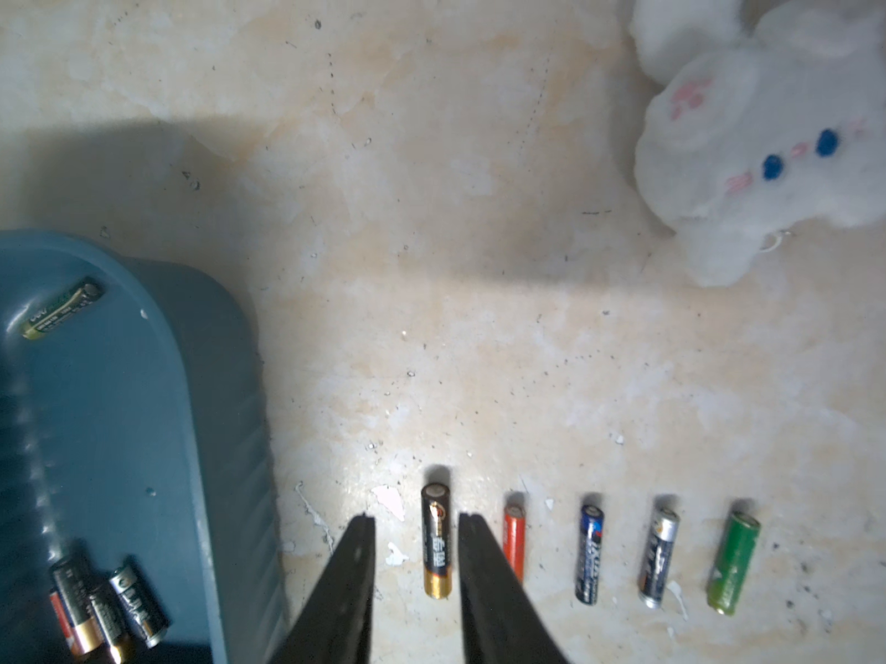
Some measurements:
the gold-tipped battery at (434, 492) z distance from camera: 18 cm.
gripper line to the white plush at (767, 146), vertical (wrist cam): Up 8 cm.
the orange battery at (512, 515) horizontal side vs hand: Right.
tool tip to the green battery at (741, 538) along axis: 5 cm.
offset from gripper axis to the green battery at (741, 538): Right 15 cm, then down 6 cm.
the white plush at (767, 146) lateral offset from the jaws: Right 11 cm.
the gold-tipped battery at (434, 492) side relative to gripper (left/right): Right.
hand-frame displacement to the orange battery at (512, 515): Right 5 cm, then down 6 cm, then forward 6 cm.
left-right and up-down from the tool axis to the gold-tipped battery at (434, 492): Right 1 cm, then down 6 cm.
